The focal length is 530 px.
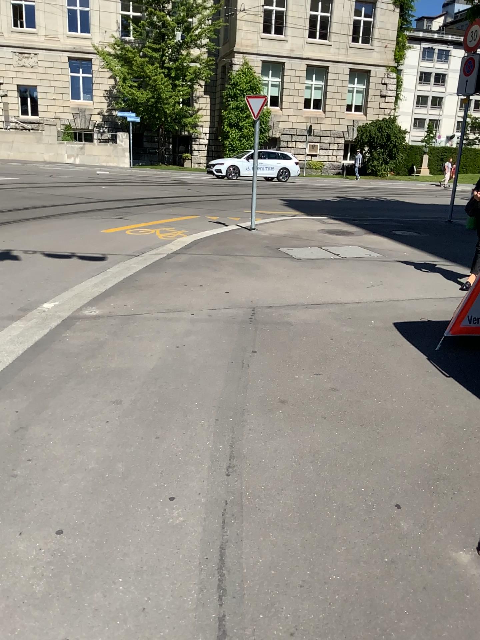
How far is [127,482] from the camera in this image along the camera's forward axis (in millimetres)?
2305

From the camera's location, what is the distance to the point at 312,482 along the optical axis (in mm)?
2359

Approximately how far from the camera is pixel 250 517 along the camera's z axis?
2.13 meters

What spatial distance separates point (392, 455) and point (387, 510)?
43 centimetres

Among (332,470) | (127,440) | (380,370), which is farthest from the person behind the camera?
(380,370)

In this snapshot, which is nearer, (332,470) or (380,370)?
(332,470)

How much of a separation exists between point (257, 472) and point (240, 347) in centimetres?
149

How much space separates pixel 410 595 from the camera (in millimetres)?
1793

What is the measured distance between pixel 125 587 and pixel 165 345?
2213 mm

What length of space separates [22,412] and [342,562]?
6.14 ft

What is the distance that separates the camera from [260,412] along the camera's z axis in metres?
2.94

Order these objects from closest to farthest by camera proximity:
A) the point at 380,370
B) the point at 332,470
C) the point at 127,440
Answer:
the point at 332,470 → the point at 127,440 → the point at 380,370

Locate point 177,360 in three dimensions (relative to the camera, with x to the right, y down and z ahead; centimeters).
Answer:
(-43, 28, 360)

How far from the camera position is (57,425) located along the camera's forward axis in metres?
2.76

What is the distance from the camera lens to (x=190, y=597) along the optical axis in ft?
5.70

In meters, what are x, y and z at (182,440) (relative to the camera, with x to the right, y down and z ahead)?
(-0.29, 0.61, 2.65)

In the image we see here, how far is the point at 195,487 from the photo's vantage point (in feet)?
7.52

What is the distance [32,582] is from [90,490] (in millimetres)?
494

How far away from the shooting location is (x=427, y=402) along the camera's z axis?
3.18 metres

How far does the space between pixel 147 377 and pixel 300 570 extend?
1.74 metres

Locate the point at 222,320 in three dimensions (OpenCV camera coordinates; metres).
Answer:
(-0.15, 0.02, 4.36)

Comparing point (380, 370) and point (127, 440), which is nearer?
point (127, 440)
